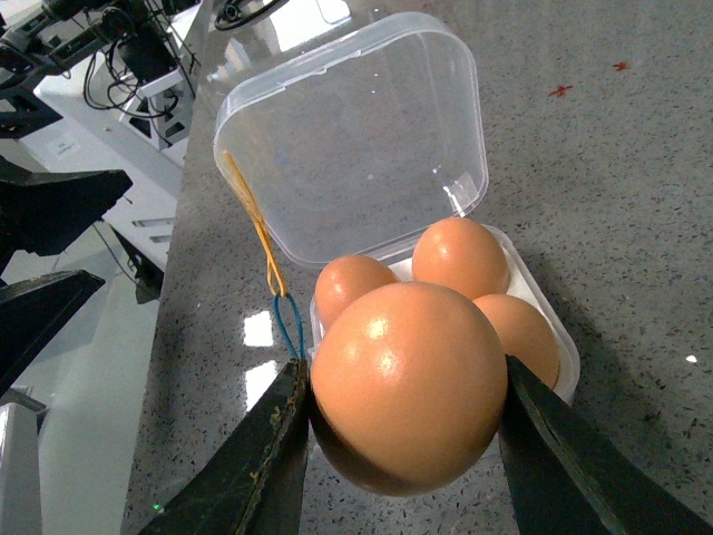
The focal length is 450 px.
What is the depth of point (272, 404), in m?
0.080
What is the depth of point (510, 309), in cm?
15.4
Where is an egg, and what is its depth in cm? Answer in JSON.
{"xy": [409, 376], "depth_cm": 7.9}
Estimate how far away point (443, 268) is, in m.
0.184
